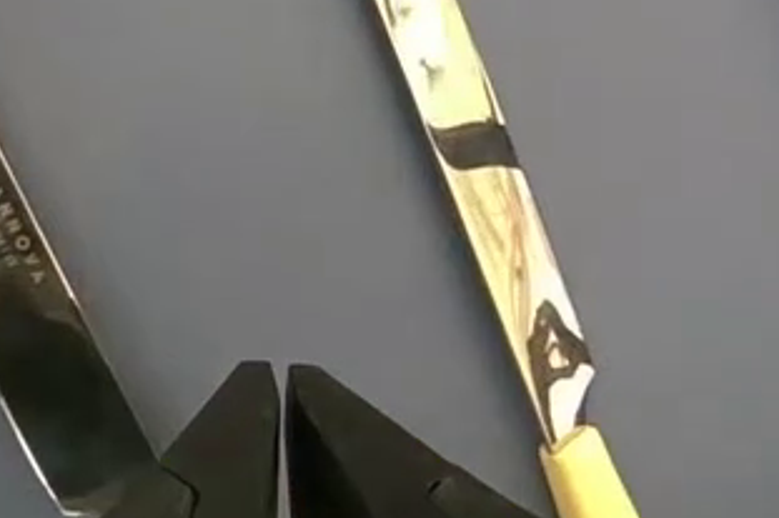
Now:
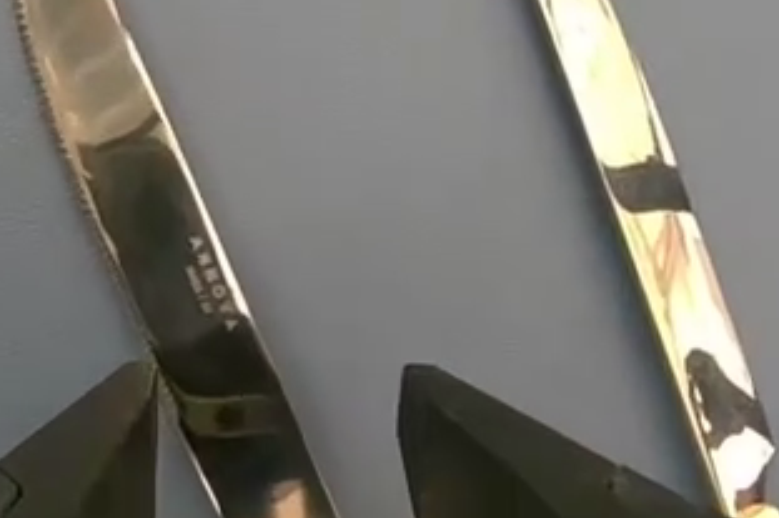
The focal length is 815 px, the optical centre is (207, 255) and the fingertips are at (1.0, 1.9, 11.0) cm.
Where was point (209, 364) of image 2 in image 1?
[14, 318]
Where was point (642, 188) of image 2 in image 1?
[470, 148]
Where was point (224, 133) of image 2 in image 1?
[23, 81]
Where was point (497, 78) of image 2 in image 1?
[315, 26]
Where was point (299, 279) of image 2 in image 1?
[110, 226]
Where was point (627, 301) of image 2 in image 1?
[456, 254]
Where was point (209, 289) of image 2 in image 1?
[12, 240]
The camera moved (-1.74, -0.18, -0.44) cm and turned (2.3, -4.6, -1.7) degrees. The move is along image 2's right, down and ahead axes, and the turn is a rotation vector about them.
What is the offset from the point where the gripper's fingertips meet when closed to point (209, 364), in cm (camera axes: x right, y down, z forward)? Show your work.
In image 1: (14, 318)
Lens distortion: small
Corrected for the turn = (14, 318) rotated by (-2.3, 4.6, 1.7) degrees = (79, 345)
Shift in x = 79 - 209 = -130 px
Pixels from centre = 79 - 207 = -128 px
Depth = (focal length * move right - pixels from centre * move ahead) / shift = (815 * (-1.74) - (-128) * (-0.44)) / (-130) = (-1418.1 - 56.32) / (-130) = -1474.42 / (-130) = 11.3 cm
Right of the camera = (x - centre x) * depth / focal length = (209 - 207) * 11.3 / 815 = 0.0 cm
Down from the camera = (y - centre y) * depth / focal length = (364 - 255) * 11.3 / 815 = 1.5 cm
From the fingertips = (right, down, depth) - fingertips = (0.0, 1.5, 11.3) - (1.0, 1.9, 11.0) = (-1.0, -0.4, 0.3) cm
Would the fingertips close on that exact spot? maybe
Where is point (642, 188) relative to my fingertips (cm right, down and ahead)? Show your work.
In image 1: (470, 148)
Lens distortion: small
Corrected for the turn = (470, 148) rotated by (-2.3, 4.6, 1.7) degrees = (546, 187)
Shift in x = 546 - 642 = -96 px
Pixels from centre = 546 - 207 = 339 px
Depth = (focal length * move right - pixels from centre * move ahead) / shift = (815 * (-1.74) - 339 * (-0.44)) / (-96) = (-1418.1 - (-149.16)) / (-96) = -1268.94 / (-96) = 13.2 cm
Right of the camera = (x - centre x) * depth / focal length = (642 - 207) * 13.2 / 815 = 7.0 cm
Down from the camera = (y - centre y) * depth / focal length = (188 - 255) * 13.2 / 815 = -1.1 cm
From the fingertips = (right, down, depth) - fingertips = (7.0, -1.1, 13.2) - (1.0, 1.9, 11.0) = (6.0, -3.0, 2.2) cm
Would the fingertips close on that exact spot? no
